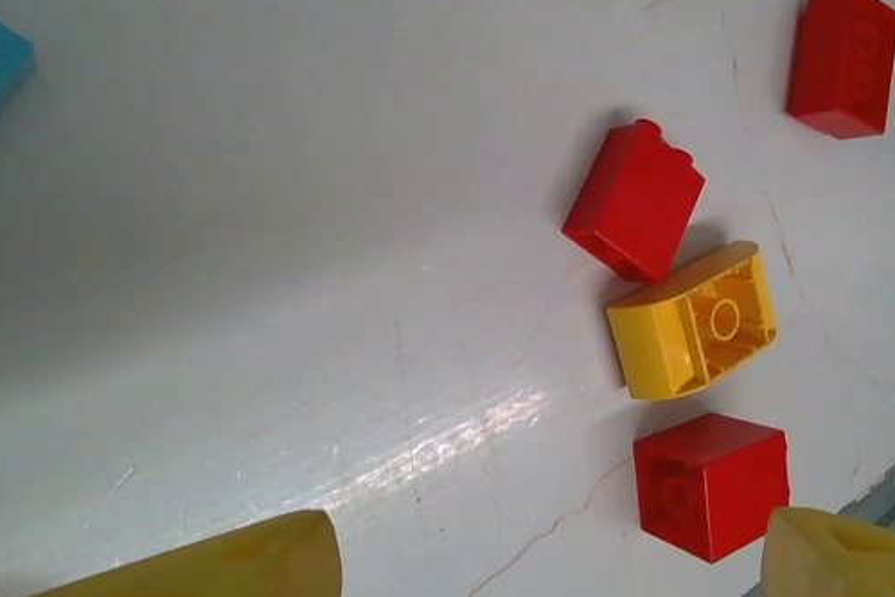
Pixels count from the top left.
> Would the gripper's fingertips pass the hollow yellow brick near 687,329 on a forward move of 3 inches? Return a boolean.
False
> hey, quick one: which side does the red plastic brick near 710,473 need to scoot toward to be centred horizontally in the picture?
left
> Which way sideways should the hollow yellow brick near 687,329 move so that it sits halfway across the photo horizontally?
left
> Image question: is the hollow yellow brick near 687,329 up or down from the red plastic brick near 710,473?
up
